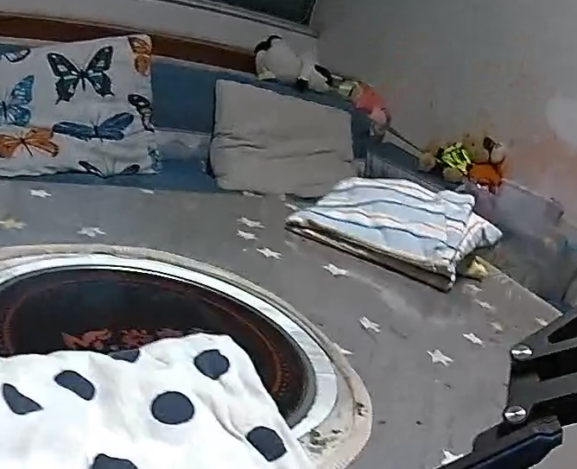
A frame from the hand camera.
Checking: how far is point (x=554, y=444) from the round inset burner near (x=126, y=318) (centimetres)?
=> approximately 33 cm
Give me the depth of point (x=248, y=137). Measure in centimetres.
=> approximately 239 cm
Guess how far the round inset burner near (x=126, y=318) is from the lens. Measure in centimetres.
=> approximately 45 cm
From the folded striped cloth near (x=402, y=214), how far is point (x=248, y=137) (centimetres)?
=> approximately 167 cm
